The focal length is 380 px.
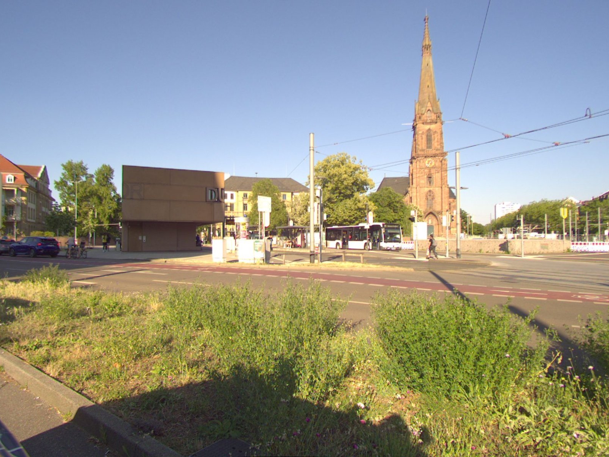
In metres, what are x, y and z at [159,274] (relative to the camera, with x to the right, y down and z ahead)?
(-5.93, 1.83, 15.23)

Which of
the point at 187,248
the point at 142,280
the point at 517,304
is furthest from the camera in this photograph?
the point at 187,248

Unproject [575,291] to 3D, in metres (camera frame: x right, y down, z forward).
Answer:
(7.61, 1.72, 11.10)

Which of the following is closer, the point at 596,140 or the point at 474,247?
the point at 596,140

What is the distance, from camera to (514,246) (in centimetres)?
3672

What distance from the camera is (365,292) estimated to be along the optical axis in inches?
415

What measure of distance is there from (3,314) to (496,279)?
14656 millimetres

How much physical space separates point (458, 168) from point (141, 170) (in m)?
25.9

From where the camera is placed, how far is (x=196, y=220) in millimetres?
35066

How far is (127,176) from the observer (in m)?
32.5

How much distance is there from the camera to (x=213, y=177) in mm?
35872

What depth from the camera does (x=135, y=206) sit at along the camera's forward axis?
32.7 metres

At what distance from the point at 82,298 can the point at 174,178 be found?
26.7m

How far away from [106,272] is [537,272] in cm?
1946

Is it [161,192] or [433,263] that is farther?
[161,192]

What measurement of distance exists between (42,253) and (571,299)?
32.1 metres

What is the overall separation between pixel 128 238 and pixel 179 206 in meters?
6.27

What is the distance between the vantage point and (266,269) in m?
17.4

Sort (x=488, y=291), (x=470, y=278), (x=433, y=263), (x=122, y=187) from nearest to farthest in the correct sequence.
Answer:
(x=488, y=291)
(x=470, y=278)
(x=433, y=263)
(x=122, y=187)

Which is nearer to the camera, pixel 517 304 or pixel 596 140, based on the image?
pixel 517 304

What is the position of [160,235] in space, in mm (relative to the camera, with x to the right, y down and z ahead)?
(-14325, 651, 36896)

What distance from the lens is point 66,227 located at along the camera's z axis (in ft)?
160

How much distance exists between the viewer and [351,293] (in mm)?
10417
